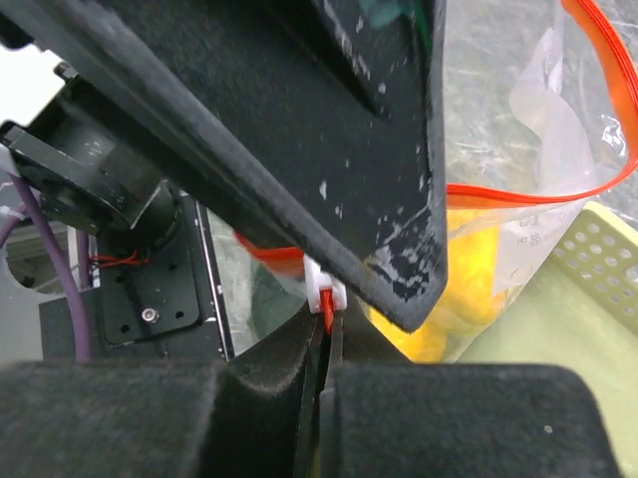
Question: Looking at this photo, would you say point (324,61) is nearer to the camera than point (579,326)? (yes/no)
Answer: Yes

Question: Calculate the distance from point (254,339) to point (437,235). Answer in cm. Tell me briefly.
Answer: The distance of point (254,339) from point (437,235) is about 28.6 centimeters.

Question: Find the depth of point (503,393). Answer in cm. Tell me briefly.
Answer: Looking through the camera, point (503,393) is about 3.1 centimeters away.

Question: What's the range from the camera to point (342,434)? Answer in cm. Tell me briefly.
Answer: The image puts point (342,434) at a depth of 3.1 centimeters.

